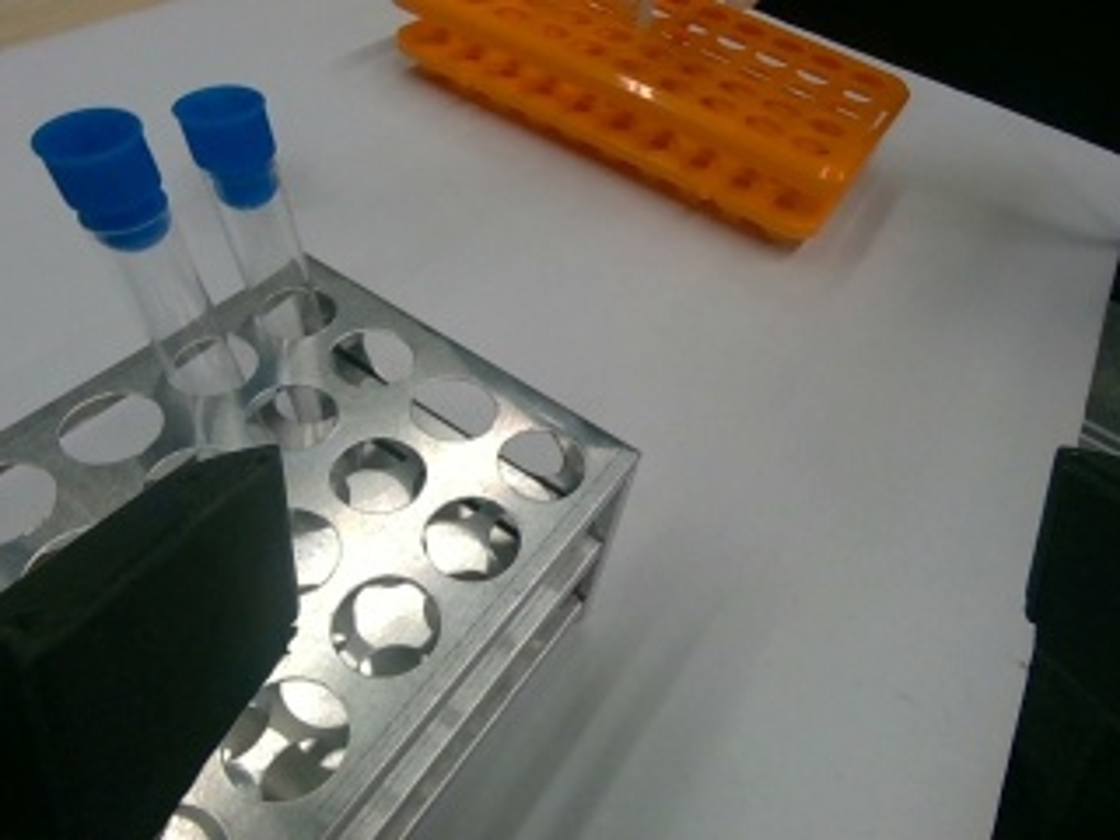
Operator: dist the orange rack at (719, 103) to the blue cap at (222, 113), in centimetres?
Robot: 25.2 centimetres
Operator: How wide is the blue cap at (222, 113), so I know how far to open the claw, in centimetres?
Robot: 1.4 centimetres
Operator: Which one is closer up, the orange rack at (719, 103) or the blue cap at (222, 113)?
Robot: the blue cap
